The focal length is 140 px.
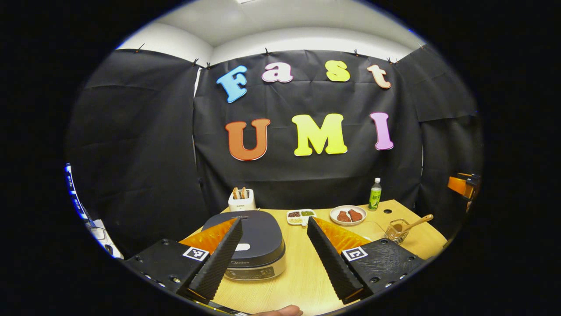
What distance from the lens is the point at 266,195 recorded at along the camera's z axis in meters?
0.895

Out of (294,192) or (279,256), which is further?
(294,192)

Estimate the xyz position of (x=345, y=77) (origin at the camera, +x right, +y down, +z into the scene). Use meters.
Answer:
(0.467, -0.678, 0.764)

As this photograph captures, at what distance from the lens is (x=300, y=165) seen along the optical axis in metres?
0.870

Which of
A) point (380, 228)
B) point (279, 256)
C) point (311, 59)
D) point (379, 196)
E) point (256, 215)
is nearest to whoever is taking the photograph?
point (279, 256)

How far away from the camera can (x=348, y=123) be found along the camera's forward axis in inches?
31.90

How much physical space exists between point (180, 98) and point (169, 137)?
33.7 centimetres

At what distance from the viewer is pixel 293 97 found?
845mm

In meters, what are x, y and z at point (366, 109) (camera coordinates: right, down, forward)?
(0.590, -0.393, 0.768)

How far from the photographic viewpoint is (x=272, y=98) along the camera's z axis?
33.87 inches

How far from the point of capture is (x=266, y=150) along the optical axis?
2.894ft

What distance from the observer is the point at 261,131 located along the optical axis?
2.884 feet

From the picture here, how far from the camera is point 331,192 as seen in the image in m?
0.852

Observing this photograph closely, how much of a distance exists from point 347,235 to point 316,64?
1.133m

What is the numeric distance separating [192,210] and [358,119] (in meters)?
1.372

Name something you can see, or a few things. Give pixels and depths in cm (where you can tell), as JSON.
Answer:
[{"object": "wooden spoon", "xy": [416, 223]}, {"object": "white toaster", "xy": [242, 203], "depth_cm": 56.8}, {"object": "green bottle", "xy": [375, 194], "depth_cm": 59.0}, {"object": "rice cooker", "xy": [256, 245], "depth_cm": 22.7}, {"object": "divided tray", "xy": [300, 216], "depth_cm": 67.5}, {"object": "wire chopstick holder", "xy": [393, 232]}]

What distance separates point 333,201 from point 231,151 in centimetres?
79.0
